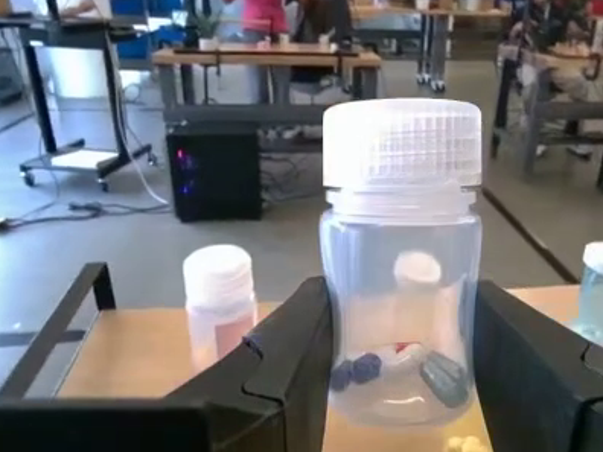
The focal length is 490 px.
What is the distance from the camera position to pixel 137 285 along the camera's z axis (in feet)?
7.275

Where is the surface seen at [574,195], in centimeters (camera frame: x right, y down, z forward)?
(174.9, -19.4, 296.2)

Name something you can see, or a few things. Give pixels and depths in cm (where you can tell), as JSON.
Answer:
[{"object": "clear white-capped bottle", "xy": [404, 267]}, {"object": "pale bottle", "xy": [220, 291], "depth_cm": 23.6}]

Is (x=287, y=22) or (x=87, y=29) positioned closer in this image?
(x=87, y=29)

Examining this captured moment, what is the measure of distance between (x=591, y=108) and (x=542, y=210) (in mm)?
867

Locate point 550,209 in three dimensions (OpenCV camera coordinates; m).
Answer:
(1.492, -0.099, 2.794)

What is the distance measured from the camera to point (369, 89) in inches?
112.36

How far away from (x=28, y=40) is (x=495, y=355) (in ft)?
11.315

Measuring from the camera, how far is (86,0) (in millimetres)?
2880

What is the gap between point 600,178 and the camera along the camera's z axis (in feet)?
10.079

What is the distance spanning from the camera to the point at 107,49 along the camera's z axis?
9.717 ft

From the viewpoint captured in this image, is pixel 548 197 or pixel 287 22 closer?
pixel 548 197

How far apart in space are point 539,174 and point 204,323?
3.541 metres

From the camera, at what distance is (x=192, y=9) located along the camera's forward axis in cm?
289.5

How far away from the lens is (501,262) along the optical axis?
90.13 inches

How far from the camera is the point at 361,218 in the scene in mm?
93

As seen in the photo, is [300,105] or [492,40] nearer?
[300,105]

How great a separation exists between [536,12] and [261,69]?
197.4 centimetres
